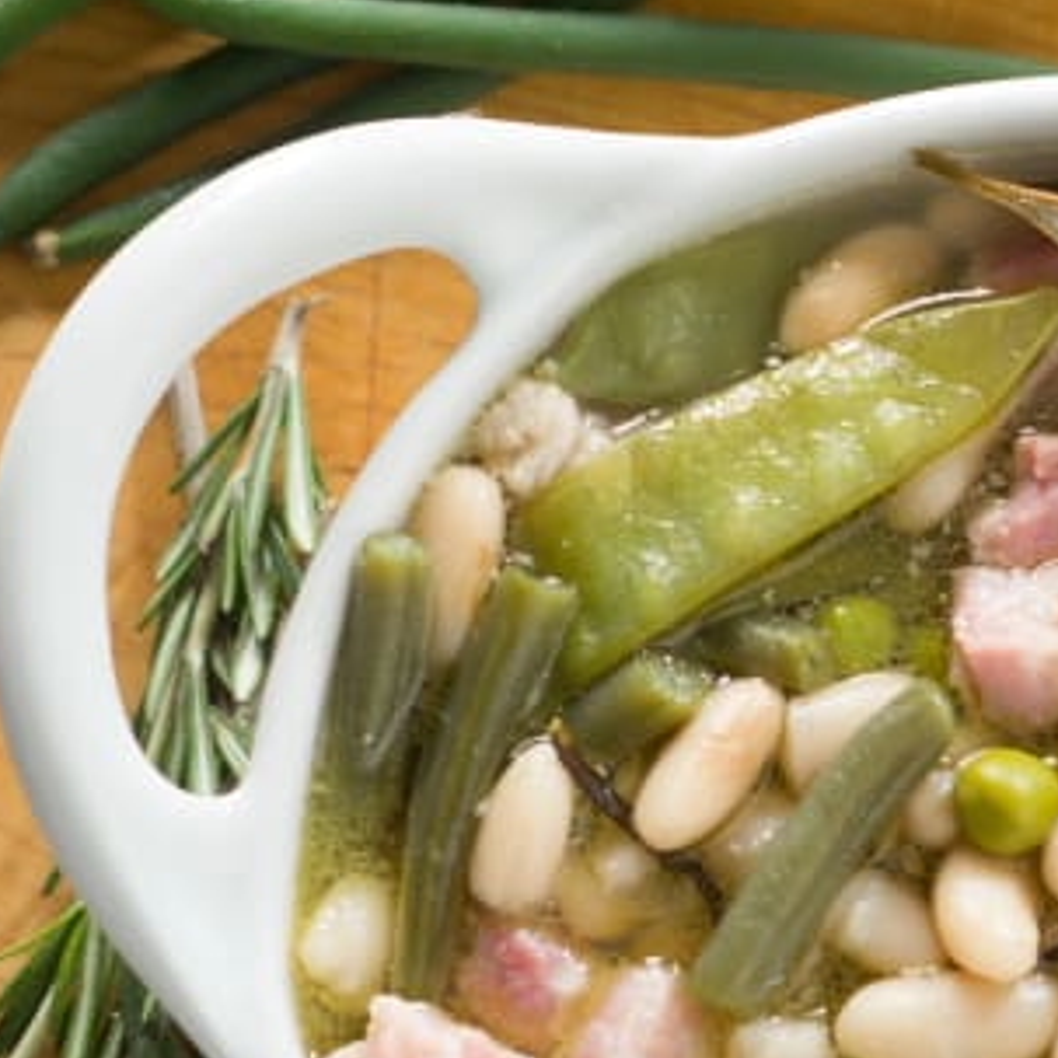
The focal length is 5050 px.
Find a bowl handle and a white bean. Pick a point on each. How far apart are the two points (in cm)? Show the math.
Bowl handle: pixel (103, 420), depth ≈ 39.1 cm
White bean: pixel (948, 1024), depth ≈ 41.7 cm
Difference in the image plane ≈ 8.2 cm
Depth difference = 41.7 - 39.1 = 2.6 cm
Straight-line distance = √(difference in the image plane² + depth difference²) = √(8.2² + 2.6²) = 8.6 cm
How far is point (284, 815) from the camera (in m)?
0.41
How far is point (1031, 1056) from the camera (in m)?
0.42
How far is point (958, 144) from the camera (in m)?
0.42
